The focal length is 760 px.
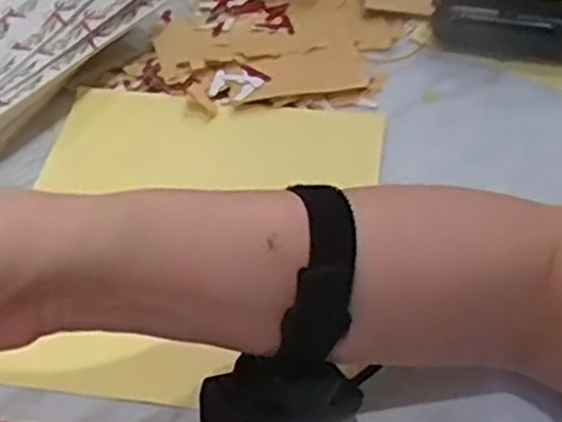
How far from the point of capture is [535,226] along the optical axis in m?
0.334

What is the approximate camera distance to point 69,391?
1.286 ft

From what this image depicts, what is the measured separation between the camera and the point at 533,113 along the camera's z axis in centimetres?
51.2

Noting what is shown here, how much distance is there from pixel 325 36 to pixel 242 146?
10.8 cm

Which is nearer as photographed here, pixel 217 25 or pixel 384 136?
pixel 384 136

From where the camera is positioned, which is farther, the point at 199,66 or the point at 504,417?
the point at 199,66

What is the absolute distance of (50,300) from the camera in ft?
0.886

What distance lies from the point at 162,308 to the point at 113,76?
0.307 metres

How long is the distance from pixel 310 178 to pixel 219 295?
26.4cm

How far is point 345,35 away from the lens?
1.855 feet

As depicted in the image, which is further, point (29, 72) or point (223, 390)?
point (29, 72)

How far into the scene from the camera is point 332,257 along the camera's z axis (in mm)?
304

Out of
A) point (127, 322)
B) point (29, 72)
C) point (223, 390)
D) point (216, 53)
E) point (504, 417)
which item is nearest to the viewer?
point (127, 322)

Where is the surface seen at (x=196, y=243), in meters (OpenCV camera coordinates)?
(-0.032, 0.012, 0.290)

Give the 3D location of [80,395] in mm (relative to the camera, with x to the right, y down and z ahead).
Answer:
(-101, 94, 392)

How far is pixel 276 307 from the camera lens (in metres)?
0.296

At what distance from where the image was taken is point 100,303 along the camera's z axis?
0.917 ft

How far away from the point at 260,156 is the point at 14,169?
0.165 meters

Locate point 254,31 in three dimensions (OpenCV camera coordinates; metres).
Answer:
(-0.020, -0.135, 0.571)

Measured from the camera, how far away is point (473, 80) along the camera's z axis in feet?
1.780

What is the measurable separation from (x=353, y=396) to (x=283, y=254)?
90 millimetres

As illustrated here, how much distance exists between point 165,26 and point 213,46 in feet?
0.130

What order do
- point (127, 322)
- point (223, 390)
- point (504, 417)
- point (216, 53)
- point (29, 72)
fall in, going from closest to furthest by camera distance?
point (127, 322)
point (223, 390)
point (504, 417)
point (29, 72)
point (216, 53)
